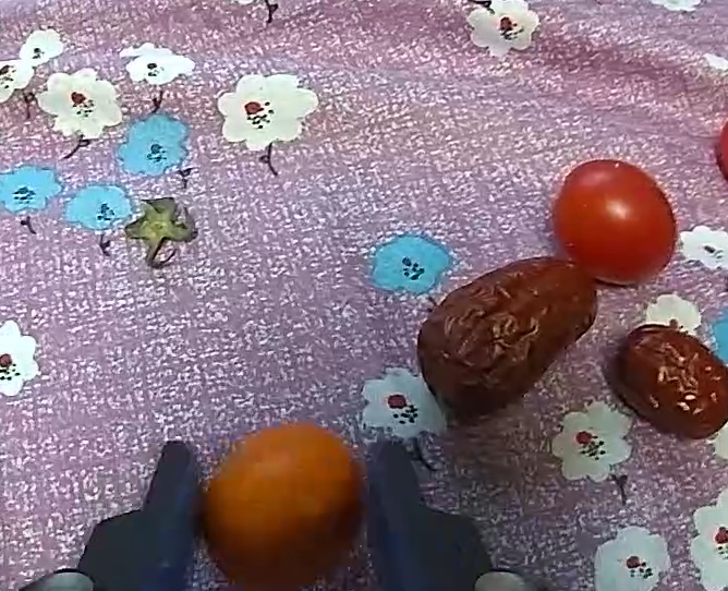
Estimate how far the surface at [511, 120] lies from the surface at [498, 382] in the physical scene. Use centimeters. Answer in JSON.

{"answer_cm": 9.2}

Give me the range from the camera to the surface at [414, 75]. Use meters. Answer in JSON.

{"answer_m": 0.199}

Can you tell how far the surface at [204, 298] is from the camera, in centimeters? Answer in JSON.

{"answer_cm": 16.1}

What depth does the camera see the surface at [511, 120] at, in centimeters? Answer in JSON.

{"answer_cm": 19.2}

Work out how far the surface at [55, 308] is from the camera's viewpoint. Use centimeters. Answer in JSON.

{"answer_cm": 15.8}

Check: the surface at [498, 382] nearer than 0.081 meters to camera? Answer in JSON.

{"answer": false}

